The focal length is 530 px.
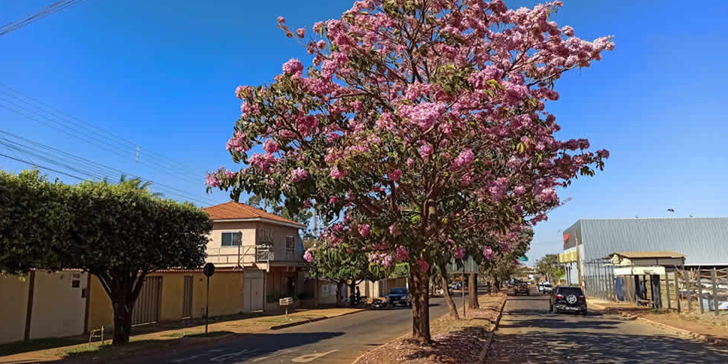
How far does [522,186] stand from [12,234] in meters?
12.0

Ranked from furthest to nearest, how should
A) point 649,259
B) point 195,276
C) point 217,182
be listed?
1. point 649,259
2. point 195,276
3. point 217,182

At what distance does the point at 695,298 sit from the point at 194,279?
29.8 m

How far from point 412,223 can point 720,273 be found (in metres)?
47.4

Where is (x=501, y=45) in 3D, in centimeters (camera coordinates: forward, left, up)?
(1035, -271, 269)

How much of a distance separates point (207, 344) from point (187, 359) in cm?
398

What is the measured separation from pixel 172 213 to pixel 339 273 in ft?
67.1

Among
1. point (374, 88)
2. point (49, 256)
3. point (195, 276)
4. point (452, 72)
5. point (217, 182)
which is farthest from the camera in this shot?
point (195, 276)

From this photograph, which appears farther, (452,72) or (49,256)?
(49,256)

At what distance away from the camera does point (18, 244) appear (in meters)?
13.0

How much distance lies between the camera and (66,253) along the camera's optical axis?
1430 cm

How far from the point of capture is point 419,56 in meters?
10.8

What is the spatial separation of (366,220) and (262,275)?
2642cm

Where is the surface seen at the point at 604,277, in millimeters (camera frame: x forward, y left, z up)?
(51148, -23481, -9280)

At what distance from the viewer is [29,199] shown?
44.8ft

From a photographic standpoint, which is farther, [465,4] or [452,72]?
[465,4]

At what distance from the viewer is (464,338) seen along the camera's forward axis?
15.5m

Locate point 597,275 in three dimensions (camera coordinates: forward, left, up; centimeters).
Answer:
(5947, -2645, -1062)

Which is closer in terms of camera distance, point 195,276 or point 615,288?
point 195,276

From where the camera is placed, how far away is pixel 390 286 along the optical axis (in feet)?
220

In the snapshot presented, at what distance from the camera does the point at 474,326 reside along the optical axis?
19263 mm

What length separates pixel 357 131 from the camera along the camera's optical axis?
10.7 m

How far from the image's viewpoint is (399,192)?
1277 centimetres
